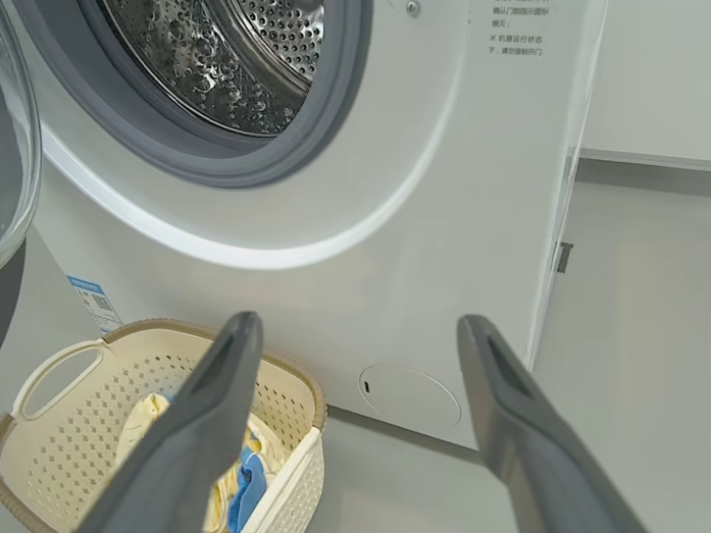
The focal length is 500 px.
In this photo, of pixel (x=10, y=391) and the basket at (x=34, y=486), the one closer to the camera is the basket at (x=34, y=486).
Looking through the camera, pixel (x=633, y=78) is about 86.1 centimetres away.
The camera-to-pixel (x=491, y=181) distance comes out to 34.6 centimetres.
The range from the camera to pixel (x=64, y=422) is 50.2 centimetres.
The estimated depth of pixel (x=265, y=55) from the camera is 66.8 centimetres.
